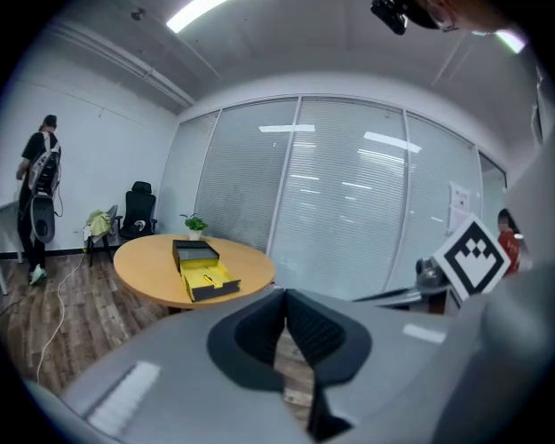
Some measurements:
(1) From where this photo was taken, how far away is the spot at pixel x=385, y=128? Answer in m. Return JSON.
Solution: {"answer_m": 0.891}
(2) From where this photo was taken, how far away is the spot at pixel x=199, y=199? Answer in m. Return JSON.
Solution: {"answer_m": 1.518}
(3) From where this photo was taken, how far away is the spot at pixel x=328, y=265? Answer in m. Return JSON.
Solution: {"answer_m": 1.063}
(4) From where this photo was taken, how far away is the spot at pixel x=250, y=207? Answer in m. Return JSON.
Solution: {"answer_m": 1.289}
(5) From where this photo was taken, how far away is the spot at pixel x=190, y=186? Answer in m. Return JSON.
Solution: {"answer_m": 1.586}
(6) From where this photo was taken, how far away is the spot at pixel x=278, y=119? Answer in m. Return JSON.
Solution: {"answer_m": 1.219}
